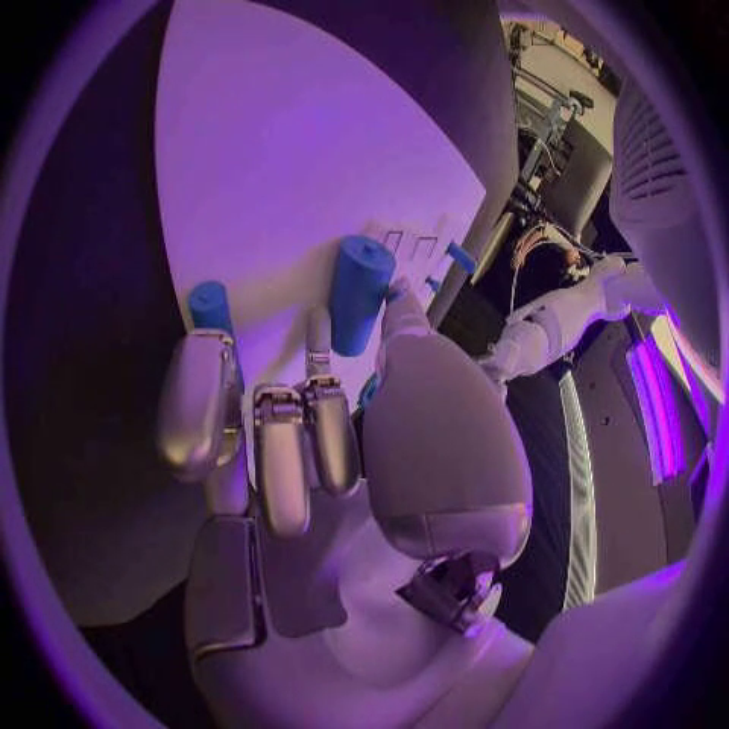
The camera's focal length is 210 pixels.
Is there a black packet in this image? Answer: No.
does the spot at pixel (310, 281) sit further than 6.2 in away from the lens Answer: No.
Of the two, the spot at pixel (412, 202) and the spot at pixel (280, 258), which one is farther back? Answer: spot at pixel (412, 202)
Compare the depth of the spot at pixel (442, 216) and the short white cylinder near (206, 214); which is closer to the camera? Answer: Not in this picture.
